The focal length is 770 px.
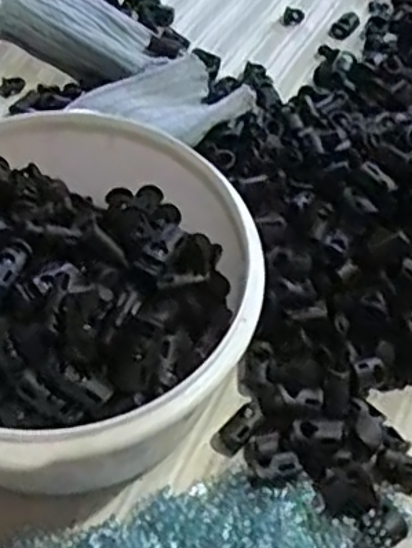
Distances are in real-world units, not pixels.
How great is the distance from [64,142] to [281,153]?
0.390ft

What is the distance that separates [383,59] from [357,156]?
11.9 cm

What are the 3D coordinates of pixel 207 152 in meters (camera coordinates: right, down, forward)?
(0.001, -0.065, 0.408)

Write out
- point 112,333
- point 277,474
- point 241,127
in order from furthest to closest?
point 241,127 > point 277,474 > point 112,333

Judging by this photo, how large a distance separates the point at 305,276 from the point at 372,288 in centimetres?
3.1

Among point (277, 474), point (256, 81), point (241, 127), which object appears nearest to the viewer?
point (277, 474)

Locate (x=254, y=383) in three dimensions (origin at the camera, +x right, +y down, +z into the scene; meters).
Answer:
(0.021, 0.048, 0.354)

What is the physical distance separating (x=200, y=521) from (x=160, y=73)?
0.25 metres

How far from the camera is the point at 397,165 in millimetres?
382

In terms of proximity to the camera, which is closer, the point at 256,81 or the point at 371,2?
the point at 256,81

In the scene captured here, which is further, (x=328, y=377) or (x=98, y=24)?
(x=98, y=24)

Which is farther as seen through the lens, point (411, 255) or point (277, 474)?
point (411, 255)

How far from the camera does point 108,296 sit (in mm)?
292

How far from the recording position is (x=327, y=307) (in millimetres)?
357

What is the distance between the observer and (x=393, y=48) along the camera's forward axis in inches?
19.84

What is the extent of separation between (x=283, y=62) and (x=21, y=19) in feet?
0.58

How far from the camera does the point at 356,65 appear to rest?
483mm

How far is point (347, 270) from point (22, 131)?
6.42 inches

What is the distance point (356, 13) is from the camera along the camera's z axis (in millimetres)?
533

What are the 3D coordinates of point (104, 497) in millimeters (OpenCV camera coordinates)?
(-42, 90, 322)

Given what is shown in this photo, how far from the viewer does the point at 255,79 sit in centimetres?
47.6

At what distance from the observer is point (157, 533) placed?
30.7 centimetres

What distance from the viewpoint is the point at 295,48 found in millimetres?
511
